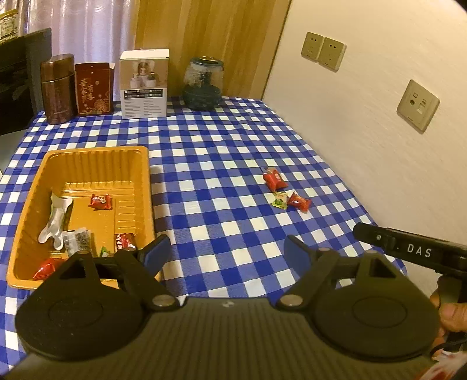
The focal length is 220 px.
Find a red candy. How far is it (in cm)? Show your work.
Position in the image: (295, 201)
Opposite edges: (289, 197), (309, 207)
Size in the image = √((309 − 289)² + (207 − 197)²) = 22 px
True size ≈ 4.5 cm
Depth = focal length × true size / size in the image = 220 × 4.5 / 22 = 45.0 cm
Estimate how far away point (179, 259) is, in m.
0.312
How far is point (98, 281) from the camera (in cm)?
6.2
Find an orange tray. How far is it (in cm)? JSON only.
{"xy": [119, 172], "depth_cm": 39.1}
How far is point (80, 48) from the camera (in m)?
1.002
